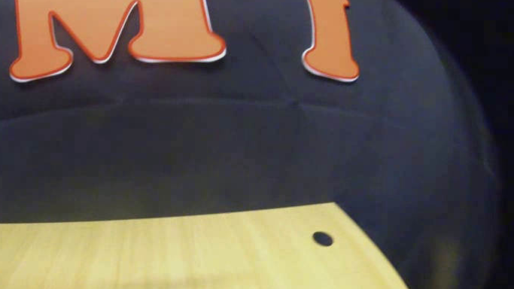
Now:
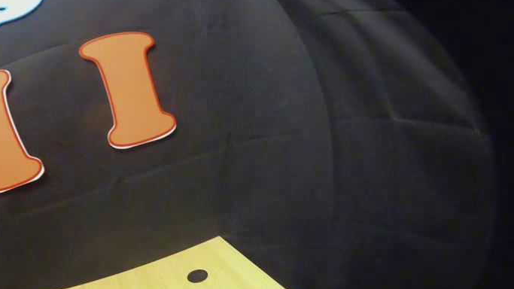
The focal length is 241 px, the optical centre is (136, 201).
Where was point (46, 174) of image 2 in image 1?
[224, 60]
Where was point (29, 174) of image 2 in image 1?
[203, 52]
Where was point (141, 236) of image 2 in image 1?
[282, 175]
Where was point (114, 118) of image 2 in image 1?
[313, 39]
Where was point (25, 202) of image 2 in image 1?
[176, 87]
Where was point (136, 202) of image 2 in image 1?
[298, 135]
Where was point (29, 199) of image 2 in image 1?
[183, 83]
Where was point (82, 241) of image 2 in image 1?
[222, 159]
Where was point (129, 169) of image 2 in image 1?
[307, 97]
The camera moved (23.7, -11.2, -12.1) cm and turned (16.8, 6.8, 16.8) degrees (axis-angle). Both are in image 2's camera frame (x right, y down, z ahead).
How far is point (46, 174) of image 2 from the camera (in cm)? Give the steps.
In image 1: (224, 60)
Lens distortion: too large to triangulate
Estimated depth: about 51.2 cm
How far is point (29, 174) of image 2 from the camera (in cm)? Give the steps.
In image 1: (203, 52)
Lens distortion: too large to triangulate
Estimated depth: about 50.2 cm
